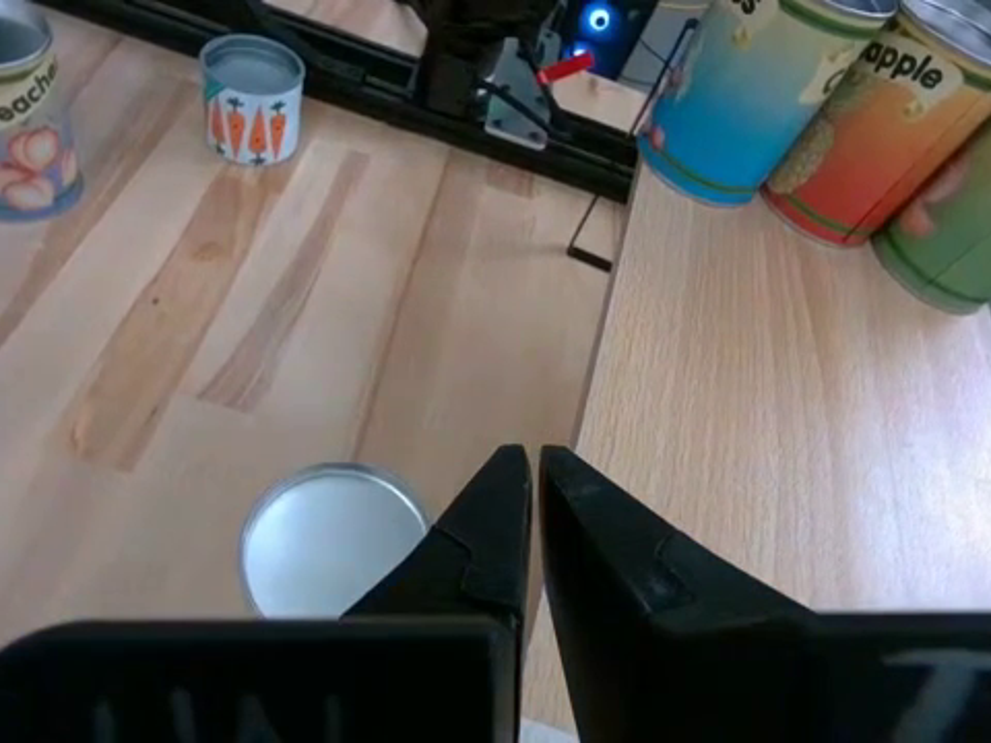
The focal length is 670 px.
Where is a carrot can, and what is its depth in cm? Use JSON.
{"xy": [250, 65], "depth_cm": 43.4}
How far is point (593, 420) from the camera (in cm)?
22.8
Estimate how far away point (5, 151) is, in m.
0.344
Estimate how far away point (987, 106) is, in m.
0.272
